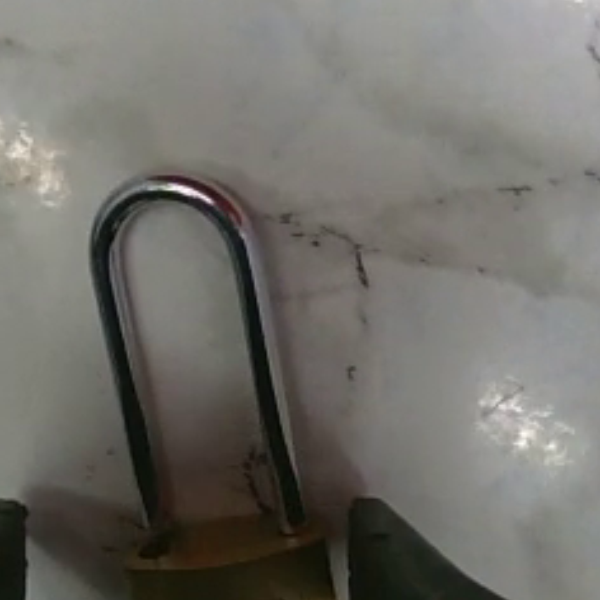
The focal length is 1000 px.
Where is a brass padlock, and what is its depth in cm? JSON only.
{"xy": [232, 593], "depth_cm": 14.5}
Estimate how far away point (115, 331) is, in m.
0.142
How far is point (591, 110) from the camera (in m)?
0.125
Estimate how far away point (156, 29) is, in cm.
12.6
